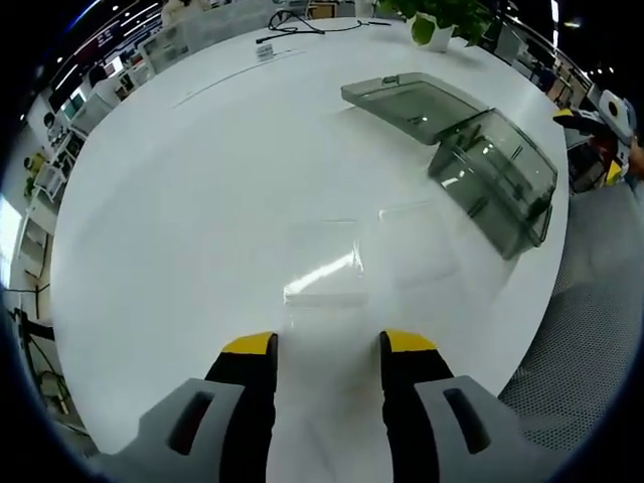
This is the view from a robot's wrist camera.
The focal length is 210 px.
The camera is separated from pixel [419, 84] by 21.3 cm.
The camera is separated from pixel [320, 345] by 12.2 cm.
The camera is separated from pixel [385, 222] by 15.5 cm.
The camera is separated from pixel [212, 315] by 12.8 cm.
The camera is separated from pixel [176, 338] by 11.9 cm.
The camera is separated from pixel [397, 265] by 14.2 cm.
